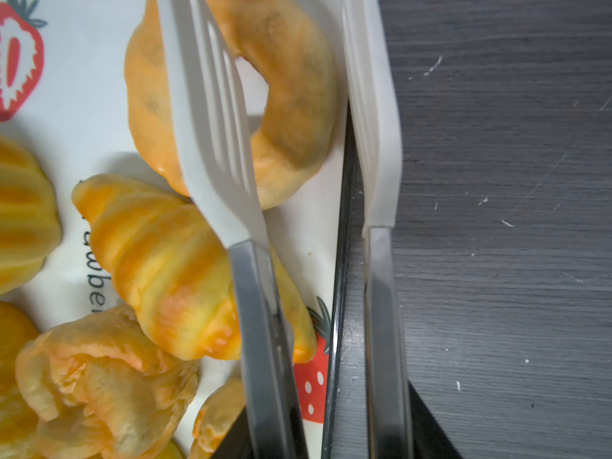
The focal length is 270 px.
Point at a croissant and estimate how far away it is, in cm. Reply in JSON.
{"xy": [153, 242], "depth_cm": 11.9}
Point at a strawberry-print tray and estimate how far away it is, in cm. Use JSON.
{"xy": [50, 43], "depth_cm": 14.9}
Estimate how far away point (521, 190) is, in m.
0.145
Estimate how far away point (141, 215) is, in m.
0.128
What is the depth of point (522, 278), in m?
0.153
